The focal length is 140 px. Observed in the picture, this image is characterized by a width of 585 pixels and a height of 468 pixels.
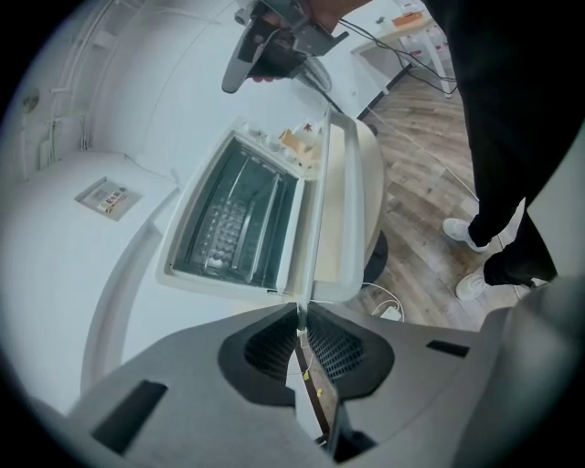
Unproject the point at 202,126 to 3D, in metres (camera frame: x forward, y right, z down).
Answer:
(1.024, -0.945, -1.083)

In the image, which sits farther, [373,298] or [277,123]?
[277,123]

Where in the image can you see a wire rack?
(229,219)

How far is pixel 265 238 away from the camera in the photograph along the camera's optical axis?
348mm

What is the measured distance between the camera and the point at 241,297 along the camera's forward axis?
0.804ft

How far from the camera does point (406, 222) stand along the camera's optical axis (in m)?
0.784

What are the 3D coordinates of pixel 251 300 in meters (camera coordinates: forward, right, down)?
(0.258, -0.090, 0.135)

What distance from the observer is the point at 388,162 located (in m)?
0.994

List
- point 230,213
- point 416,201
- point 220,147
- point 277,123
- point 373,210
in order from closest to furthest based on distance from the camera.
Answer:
point 373,210
point 220,147
point 230,213
point 416,201
point 277,123

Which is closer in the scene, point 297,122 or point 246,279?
point 246,279

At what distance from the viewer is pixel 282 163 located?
1.184 ft

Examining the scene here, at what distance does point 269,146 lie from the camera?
329 mm

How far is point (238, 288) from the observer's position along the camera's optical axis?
242 millimetres

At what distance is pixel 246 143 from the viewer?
11.76 inches

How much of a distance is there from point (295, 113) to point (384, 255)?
156.8 centimetres

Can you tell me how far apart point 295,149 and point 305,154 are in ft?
0.384

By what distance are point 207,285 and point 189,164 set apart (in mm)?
1663

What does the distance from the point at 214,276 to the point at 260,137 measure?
0.351m
